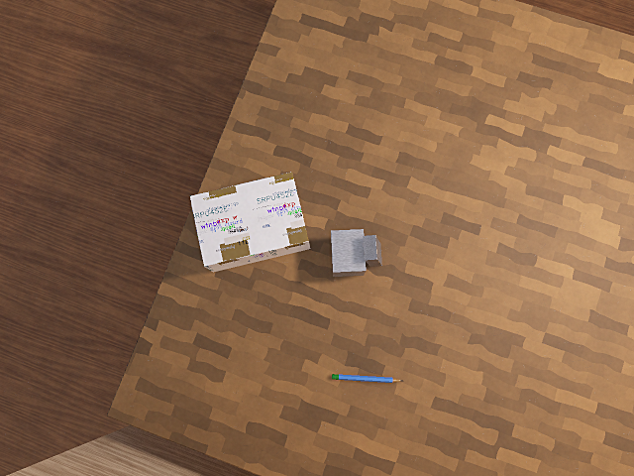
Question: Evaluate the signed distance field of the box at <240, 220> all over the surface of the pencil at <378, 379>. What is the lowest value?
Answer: 24.9 centimeters.

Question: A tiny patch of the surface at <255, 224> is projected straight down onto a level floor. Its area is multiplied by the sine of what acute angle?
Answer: 90°.

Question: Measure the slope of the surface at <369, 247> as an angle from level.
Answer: 11°.

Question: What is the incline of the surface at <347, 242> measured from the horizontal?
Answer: 0°.

